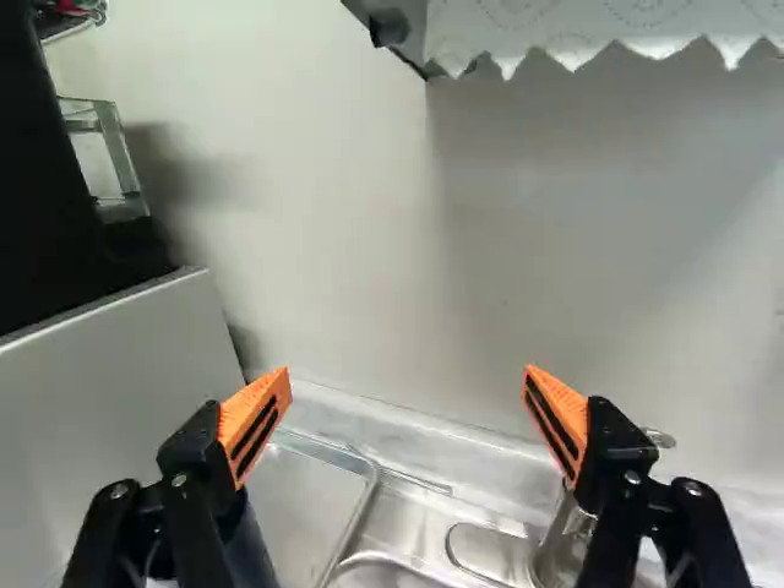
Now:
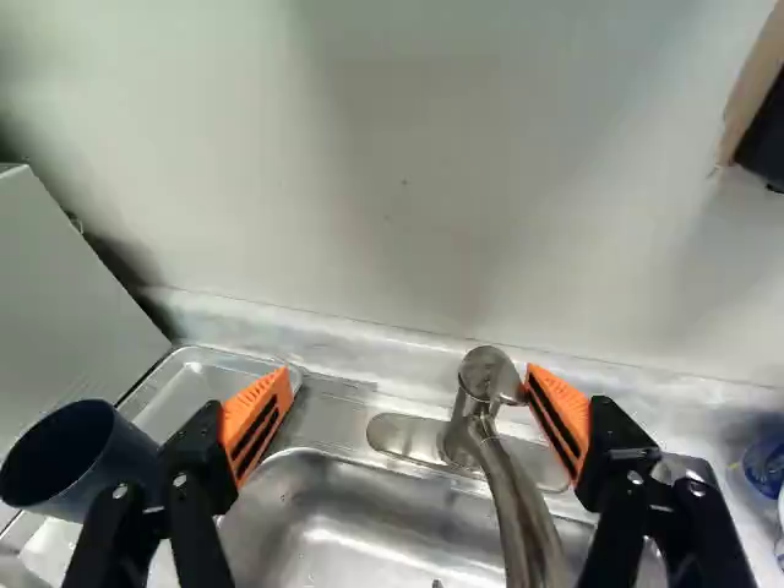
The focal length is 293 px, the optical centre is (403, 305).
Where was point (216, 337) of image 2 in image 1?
[298, 421]
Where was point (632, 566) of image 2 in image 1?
on the gripper
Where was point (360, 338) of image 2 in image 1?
[441, 436]
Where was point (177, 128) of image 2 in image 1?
[326, 254]
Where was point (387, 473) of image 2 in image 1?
out of view
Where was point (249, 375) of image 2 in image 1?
[324, 464]
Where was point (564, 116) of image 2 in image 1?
[645, 264]
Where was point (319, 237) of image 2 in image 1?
[418, 339]
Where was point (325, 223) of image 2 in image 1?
[427, 329]
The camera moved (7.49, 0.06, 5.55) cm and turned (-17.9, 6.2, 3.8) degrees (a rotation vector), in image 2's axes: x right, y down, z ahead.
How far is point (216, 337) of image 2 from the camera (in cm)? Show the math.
Match in image 1: (298, 421)
Lens distortion: small
With the camera's turn undone = (298, 421) rotated by (17.9, -6.2, -3.8) degrees = (275, 334)
Disparity in x = 275 − 216 = 59 px
Pixels from centre = 275 − 403 = -128 px
Depth = (focal length × move right − pixels from centre × move ahead) / disparity = (293 × 7.49 − (-128) × 5.55) / 59 = (2194.57 − (-710.4)) / 59 = 2904.97 / 59 = 49.2 cm
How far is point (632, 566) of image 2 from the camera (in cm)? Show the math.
Match in image 1: it moves with the camera, so can't triangulate
Estimated depth ≈ 7.8 cm
